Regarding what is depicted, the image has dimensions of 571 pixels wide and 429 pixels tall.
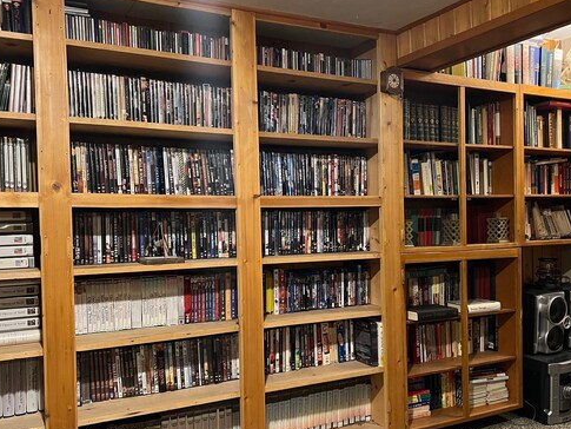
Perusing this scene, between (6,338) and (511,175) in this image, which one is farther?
(511,175)

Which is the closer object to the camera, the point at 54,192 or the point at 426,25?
the point at 54,192

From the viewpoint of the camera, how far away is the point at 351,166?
9.27 ft

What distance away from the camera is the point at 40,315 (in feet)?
7.21

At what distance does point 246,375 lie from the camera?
2416 mm

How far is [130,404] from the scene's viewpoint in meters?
2.27

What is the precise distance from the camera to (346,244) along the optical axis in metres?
2.83

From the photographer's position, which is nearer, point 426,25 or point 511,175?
point 426,25

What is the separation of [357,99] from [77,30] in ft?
4.93

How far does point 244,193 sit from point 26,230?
0.94 m

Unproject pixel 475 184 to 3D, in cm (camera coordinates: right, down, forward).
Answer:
(122, -19, 327)

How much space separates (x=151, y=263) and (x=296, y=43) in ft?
4.87

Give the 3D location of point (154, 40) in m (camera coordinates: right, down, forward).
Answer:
(-0.58, -0.78, 2.36)

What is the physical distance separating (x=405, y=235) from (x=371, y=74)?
0.92 metres

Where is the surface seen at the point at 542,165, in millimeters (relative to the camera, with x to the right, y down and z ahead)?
(1789, -340, 3534)

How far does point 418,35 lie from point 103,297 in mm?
2011

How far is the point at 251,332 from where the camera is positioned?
2.44m

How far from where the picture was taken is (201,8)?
7.78 feet

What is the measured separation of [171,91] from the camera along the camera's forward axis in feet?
7.84

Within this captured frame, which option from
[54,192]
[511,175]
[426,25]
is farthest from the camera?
[511,175]

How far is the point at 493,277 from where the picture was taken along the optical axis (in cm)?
334

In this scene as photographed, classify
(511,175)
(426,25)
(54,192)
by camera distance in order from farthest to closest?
(511,175)
(426,25)
(54,192)

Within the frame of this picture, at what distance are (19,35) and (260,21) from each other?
105cm
